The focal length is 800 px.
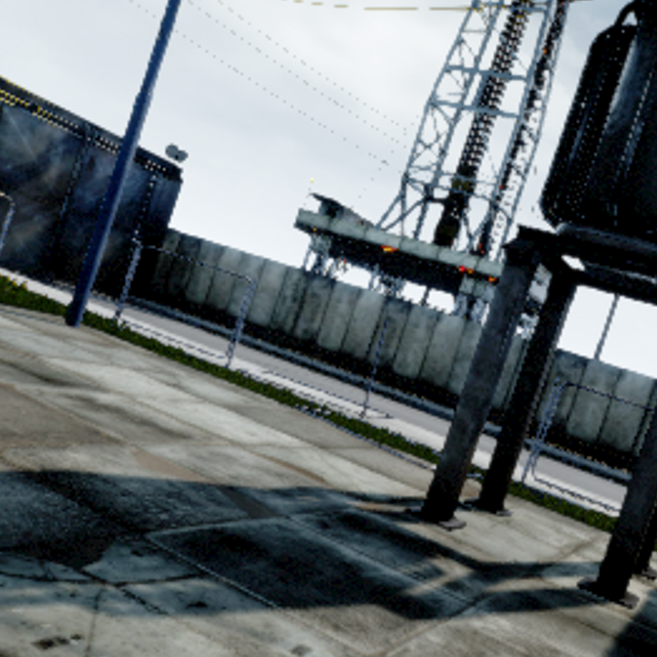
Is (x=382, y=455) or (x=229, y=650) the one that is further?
(x=382, y=455)

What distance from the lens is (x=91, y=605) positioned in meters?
4.47

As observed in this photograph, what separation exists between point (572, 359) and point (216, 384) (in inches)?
670

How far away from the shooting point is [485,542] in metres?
9.04

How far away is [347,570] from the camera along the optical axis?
21.2ft

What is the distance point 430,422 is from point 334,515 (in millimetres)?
16383

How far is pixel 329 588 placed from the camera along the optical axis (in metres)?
5.92

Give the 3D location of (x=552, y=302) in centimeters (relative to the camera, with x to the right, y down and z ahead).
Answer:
(321, -35, 1117)

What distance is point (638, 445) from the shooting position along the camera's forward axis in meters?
26.9

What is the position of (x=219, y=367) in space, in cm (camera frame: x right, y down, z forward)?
(-241, 94, 1857)

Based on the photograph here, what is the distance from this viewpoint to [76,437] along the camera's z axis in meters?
8.12

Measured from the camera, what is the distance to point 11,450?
23.0 ft

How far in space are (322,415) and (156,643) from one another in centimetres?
1219

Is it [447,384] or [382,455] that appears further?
[447,384]

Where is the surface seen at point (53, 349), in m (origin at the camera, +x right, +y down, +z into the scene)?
(-4.38, 0.39, 13.43)

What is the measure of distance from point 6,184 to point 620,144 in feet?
85.7

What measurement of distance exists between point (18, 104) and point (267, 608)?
28.1 meters

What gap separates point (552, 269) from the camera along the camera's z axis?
10.7m

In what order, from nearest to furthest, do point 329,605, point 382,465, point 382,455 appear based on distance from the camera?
point 329,605, point 382,465, point 382,455

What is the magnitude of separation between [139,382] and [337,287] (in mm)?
21240

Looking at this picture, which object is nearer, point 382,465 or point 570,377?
point 382,465

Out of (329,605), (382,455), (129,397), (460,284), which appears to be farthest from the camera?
(460,284)

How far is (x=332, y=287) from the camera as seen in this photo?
33.8 meters
